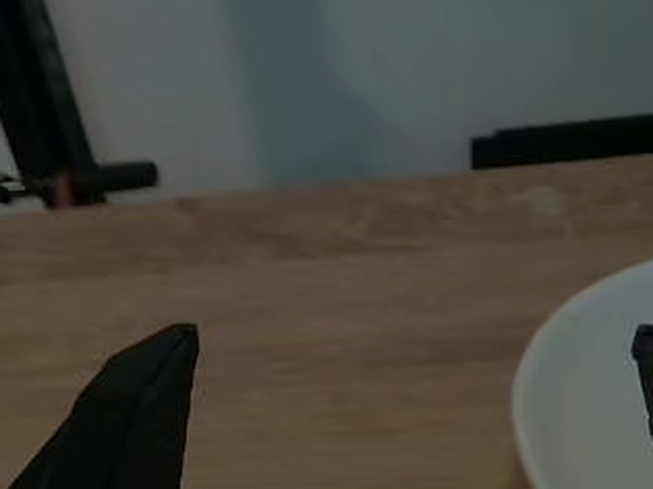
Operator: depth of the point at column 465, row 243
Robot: About 37.0 centimetres
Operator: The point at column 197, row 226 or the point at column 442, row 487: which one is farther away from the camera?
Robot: The point at column 197, row 226
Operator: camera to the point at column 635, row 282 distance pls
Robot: About 23.7 centimetres
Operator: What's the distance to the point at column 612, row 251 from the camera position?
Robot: About 34.4 centimetres
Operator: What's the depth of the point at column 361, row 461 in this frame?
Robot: About 26.6 centimetres
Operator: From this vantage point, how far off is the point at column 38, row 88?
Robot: About 85.8 centimetres
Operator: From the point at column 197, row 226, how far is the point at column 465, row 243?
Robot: About 14.0 centimetres
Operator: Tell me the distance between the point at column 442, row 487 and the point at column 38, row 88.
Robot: About 73.0 centimetres
